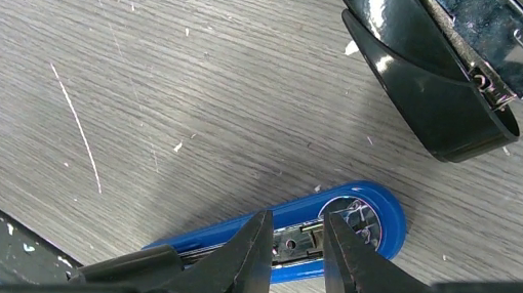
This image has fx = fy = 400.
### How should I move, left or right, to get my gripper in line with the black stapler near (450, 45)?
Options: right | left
right

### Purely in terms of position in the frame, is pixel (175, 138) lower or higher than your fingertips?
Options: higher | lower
higher

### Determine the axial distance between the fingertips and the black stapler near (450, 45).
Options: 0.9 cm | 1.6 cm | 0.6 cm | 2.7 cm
2.7 cm

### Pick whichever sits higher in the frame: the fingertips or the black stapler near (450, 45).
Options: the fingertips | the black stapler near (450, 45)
the black stapler near (450, 45)

